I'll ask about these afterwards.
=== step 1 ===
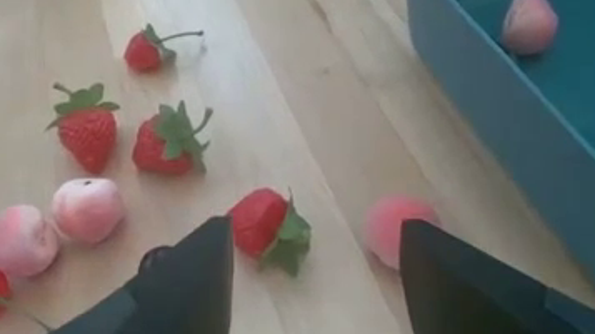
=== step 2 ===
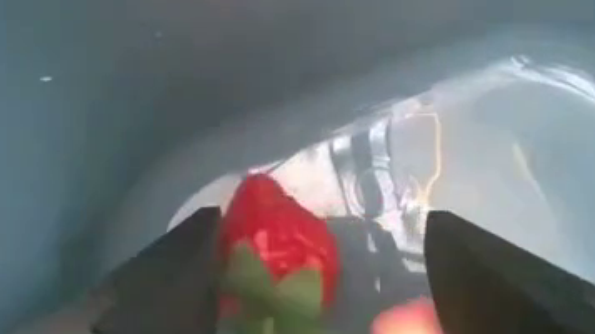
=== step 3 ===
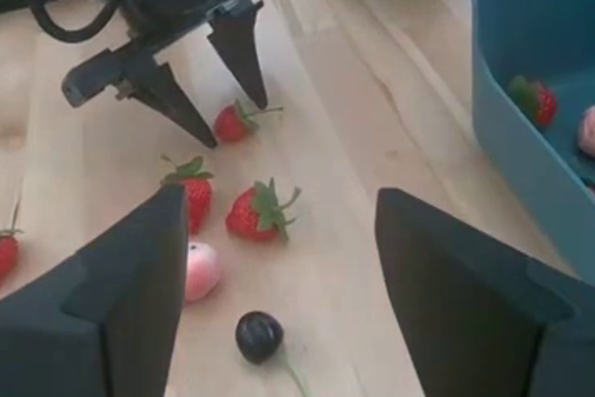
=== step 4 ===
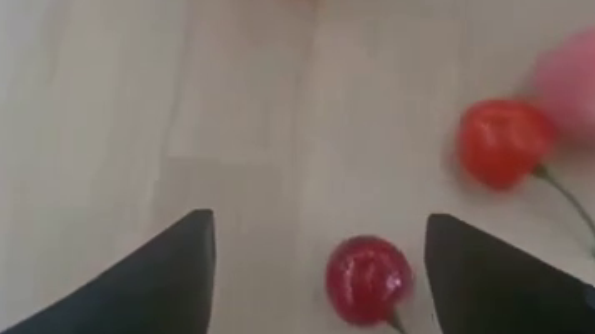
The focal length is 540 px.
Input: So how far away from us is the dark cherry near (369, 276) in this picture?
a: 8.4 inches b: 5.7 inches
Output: b
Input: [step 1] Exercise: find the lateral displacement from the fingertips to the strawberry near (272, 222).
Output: Left by 0.4 inches.
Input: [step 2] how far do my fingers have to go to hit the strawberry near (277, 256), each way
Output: Left by 0.4 inches / down by 0.1 inches / forward by 0.1 inches.
